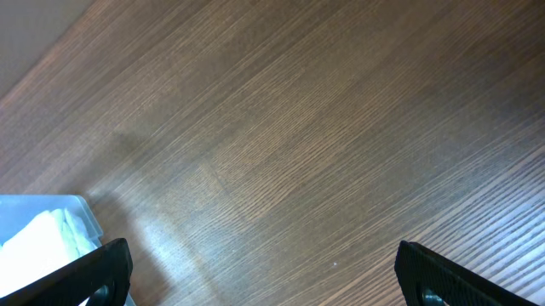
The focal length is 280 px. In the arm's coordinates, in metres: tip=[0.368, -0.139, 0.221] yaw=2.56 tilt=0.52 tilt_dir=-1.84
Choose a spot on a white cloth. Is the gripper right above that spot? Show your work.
White cloth: pixel (52, 242)
Spot straight below the gripper: (304, 194)
Error right in the picture ≈ -0.290 m
Error up in the picture ≈ -0.060 m
Picture right, in the arm's axes = (cos(yaw), sin(yaw)) = (cos(2.56), sin(2.56)) = (-0.836, 0.549)
Picture up, in the arm's axes = (-sin(yaw), cos(yaw)) = (-0.549, -0.836)
Move = error right × picture right + error up × picture up = -0.290 × (-0.836, 0.549) + (-0.060) × (-0.549, -0.836) = (0.275, -0.109) m
Goal = tip + move = (0.368, -0.139) + (0.275, -0.109) = (0.643, -0.248) m
Length of the move = √(0.275² + (-0.109)²) = 0.296 m
Lined up (within 0.02 m)? 0.296 ≥ 0.02, so no
